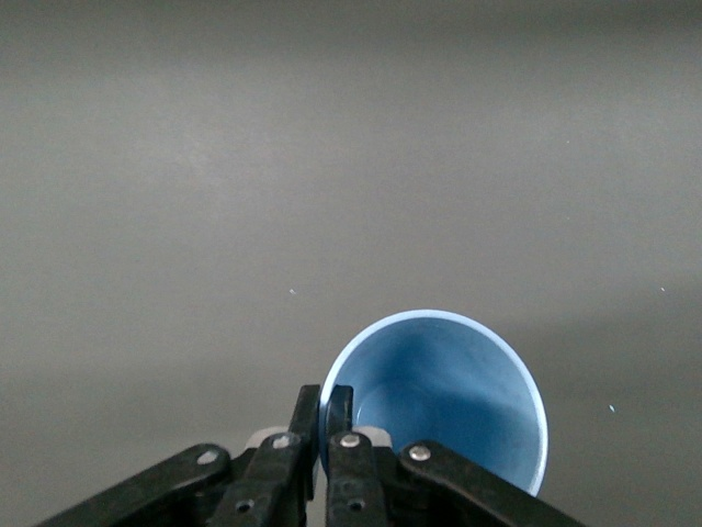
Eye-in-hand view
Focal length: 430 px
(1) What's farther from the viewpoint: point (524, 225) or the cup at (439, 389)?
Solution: Point (524, 225)
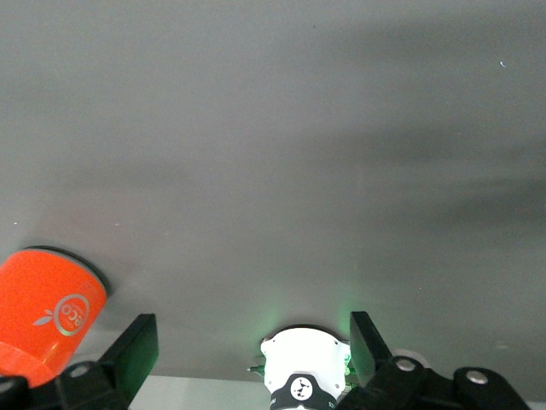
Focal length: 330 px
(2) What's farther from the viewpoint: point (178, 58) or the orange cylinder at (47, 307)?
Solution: The orange cylinder at (47, 307)
